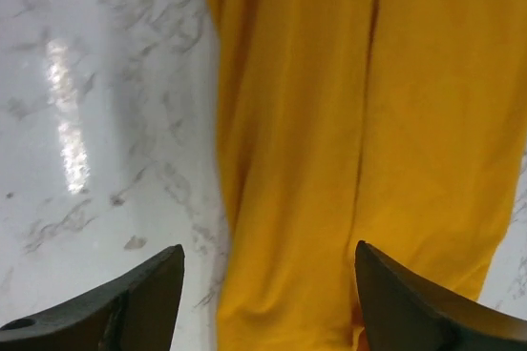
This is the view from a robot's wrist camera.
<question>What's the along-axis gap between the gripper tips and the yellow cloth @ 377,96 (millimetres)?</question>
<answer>83</answer>
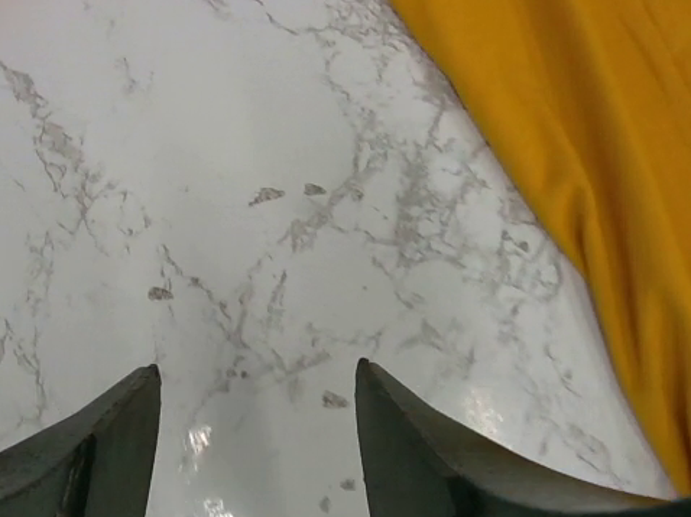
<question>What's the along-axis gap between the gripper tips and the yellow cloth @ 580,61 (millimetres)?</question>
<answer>143</answer>
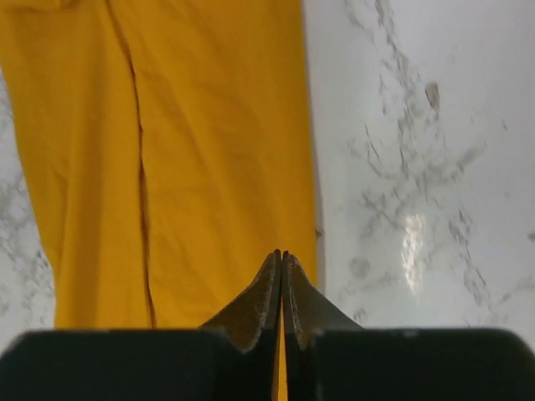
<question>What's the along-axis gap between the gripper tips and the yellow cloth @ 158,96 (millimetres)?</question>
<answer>117</answer>
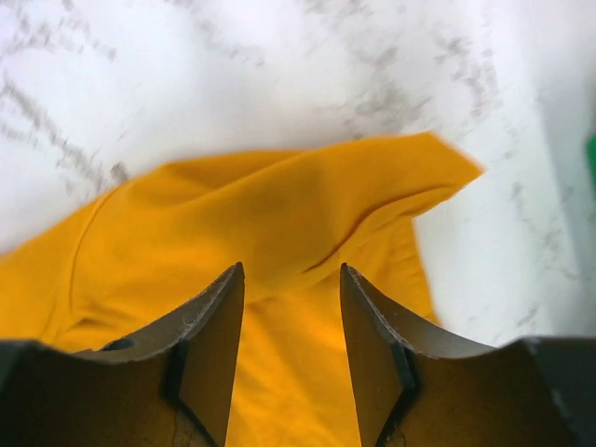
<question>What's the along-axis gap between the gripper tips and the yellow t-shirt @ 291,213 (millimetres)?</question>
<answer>34</answer>
